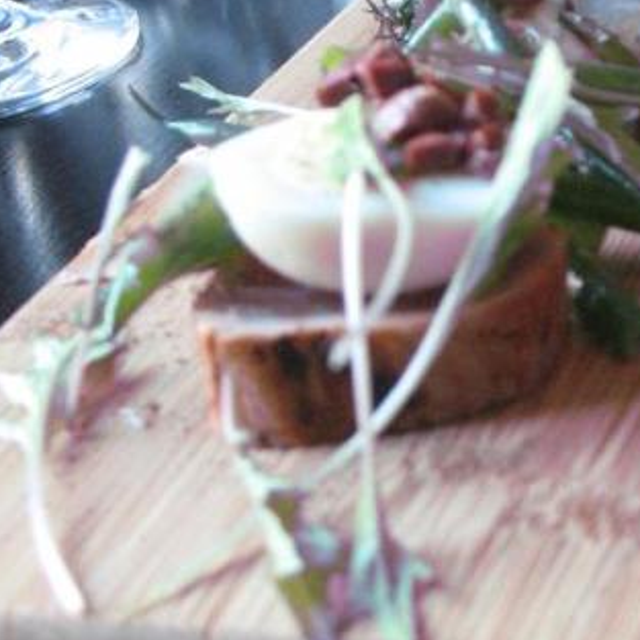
The hard boiled egg half at (309,207) has a depth from the camera of 44 centimeters.
